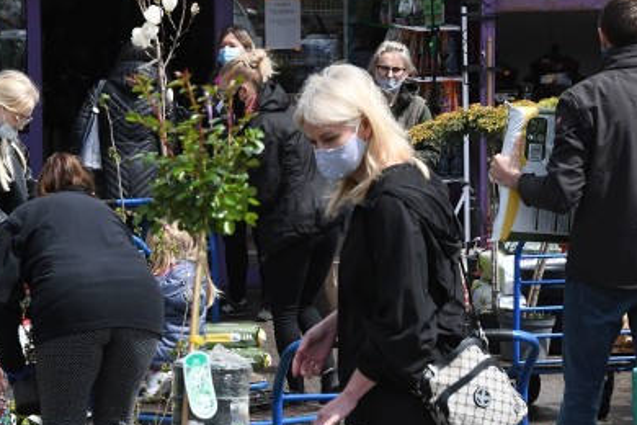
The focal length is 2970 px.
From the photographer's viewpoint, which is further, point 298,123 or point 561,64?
point 561,64

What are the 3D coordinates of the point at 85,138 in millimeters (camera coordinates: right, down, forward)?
(-1404, -448, 17870)

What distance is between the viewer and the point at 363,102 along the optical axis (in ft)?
26.9

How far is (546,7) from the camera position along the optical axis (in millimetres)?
20995

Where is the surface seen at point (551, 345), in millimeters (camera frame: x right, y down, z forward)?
(1318, 754, 16807)

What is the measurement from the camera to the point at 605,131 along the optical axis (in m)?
11.0

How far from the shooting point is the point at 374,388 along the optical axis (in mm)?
8083

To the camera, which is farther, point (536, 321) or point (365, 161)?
point (536, 321)

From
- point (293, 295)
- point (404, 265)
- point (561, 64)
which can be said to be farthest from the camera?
point (561, 64)

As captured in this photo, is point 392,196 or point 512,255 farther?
point 512,255

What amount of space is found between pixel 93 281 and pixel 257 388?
3622 mm

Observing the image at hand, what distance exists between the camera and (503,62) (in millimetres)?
22975

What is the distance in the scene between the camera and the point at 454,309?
8.19 metres

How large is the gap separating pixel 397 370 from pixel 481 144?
13.1m

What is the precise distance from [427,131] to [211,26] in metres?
7.09

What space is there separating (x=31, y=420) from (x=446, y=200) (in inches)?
180

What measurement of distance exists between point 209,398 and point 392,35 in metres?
13.5

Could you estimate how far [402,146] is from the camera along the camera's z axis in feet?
27.0

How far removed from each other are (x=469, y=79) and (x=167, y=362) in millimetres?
8403

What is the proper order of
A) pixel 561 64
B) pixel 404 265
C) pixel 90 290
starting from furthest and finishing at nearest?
pixel 561 64 → pixel 90 290 → pixel 404 265

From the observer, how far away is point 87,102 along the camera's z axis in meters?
18.4

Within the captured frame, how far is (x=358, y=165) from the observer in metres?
8.19

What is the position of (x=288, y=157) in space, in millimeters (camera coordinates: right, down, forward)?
(-151, -274, 14863)
